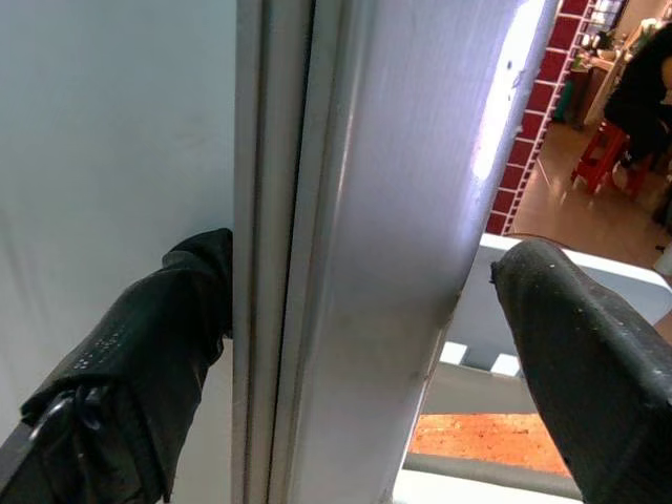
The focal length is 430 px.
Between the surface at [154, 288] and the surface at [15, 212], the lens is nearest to the surface at [154, 288].
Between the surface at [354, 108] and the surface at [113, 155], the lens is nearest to the surface at [354, 108].
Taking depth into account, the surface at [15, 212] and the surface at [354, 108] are 8.3 cm apart.
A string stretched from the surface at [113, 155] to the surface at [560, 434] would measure 10.2 cm.
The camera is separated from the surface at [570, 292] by 7.3 cm.
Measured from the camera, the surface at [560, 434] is 7.5 cm away.
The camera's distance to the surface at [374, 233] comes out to 7.7 cm.
